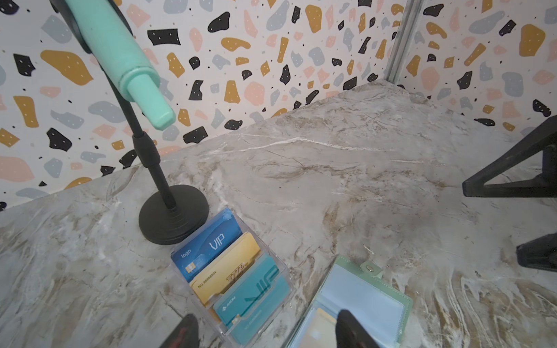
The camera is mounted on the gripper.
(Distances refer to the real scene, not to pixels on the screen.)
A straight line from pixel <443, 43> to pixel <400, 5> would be 152 mm long.
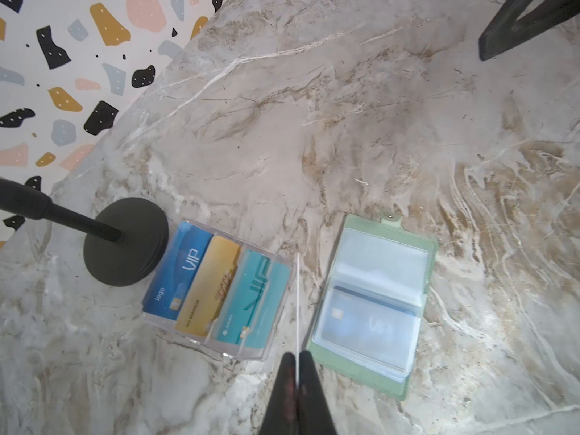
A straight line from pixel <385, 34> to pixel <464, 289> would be 361 mm long.
